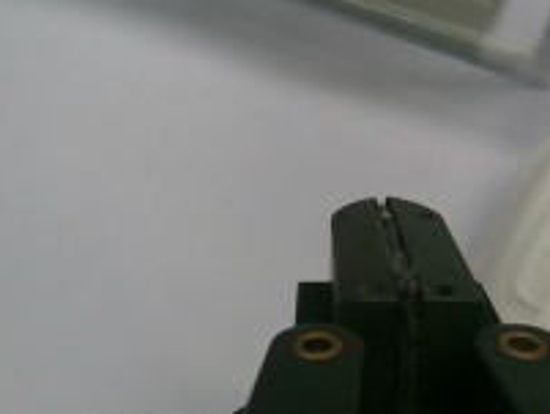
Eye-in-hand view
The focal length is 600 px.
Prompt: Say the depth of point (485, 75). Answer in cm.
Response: 24.6 cm

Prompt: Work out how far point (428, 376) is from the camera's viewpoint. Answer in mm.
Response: 78 mm

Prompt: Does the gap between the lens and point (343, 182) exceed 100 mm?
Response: yes

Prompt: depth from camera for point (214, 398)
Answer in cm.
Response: 20.7 cm

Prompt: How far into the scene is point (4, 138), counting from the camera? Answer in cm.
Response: 27.0 cm

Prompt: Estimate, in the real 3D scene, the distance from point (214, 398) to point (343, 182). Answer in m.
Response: 0.094 m

